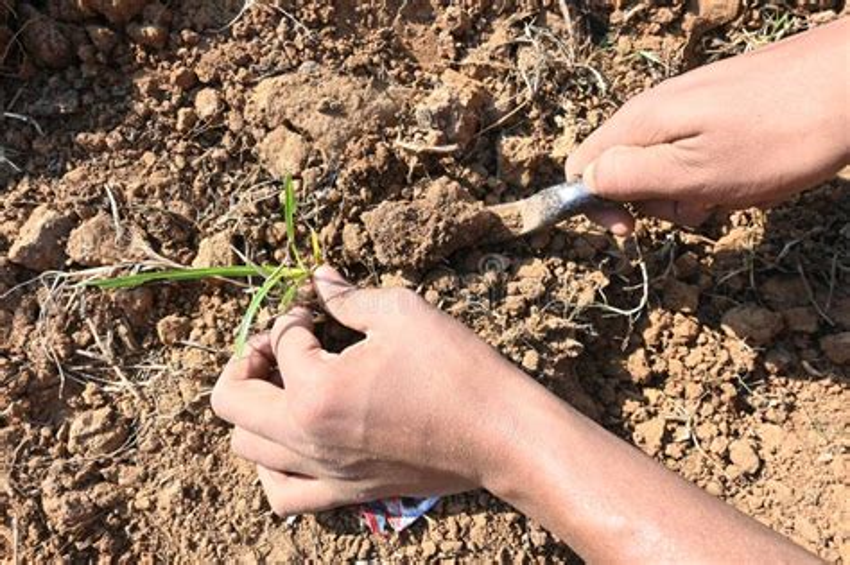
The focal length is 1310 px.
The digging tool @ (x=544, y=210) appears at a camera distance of 25in.
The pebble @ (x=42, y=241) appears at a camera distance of 25in.
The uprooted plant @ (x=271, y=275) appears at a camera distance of 24in.
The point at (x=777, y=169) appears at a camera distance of 23in.
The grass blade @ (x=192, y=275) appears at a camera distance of 24in.
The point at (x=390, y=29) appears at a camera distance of 27in.
